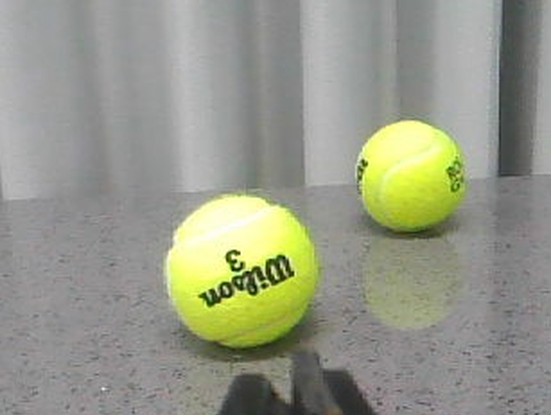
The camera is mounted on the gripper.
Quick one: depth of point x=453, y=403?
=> About 13.3 inches.
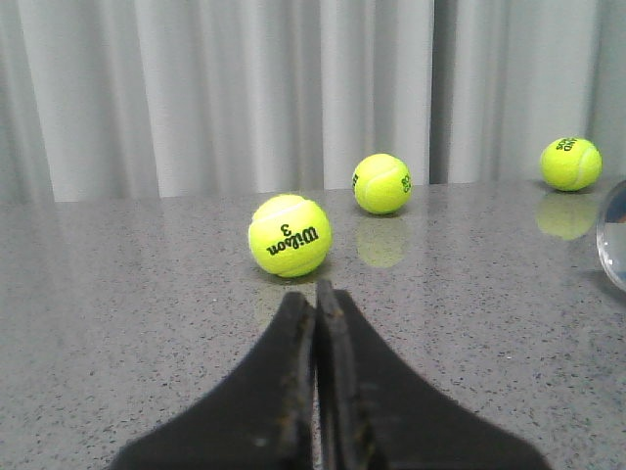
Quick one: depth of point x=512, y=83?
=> About 26.5 inches.
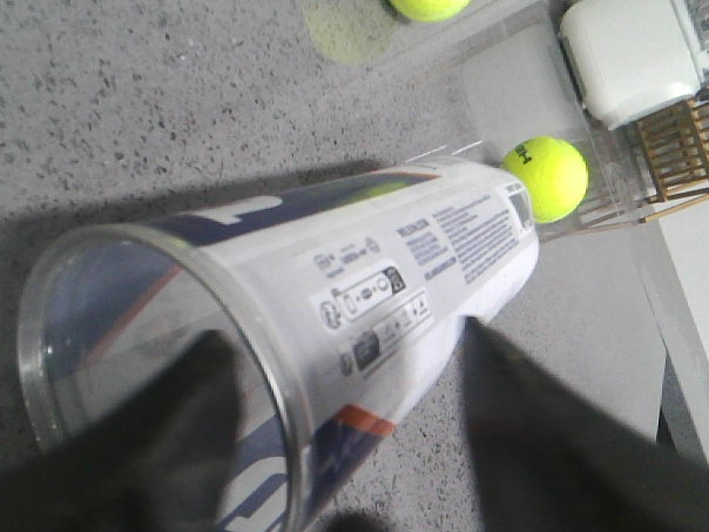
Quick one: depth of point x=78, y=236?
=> About 4.6 inches.
